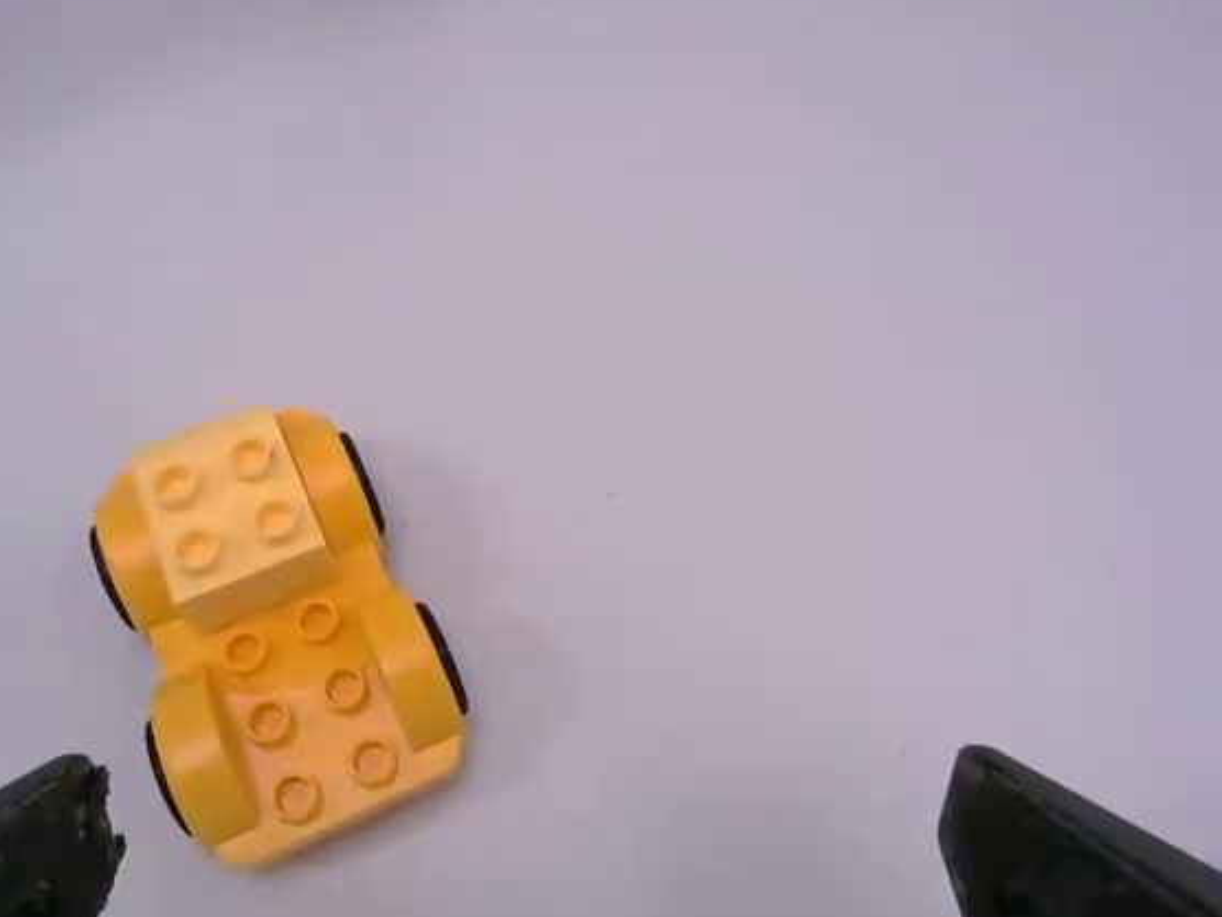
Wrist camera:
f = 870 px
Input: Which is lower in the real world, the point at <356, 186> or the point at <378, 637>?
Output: the point at <356, 186>
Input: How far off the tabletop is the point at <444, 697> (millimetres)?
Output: 27 mm
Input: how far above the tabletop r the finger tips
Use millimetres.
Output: 97 mm
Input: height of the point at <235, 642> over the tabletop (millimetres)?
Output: 23 mm
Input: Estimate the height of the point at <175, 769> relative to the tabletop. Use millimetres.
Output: 31 mm
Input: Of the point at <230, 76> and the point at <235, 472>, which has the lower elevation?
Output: the point at <230, 76>
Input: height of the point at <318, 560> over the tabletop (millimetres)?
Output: 32 mm
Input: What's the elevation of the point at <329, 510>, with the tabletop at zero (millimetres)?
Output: 29 mm
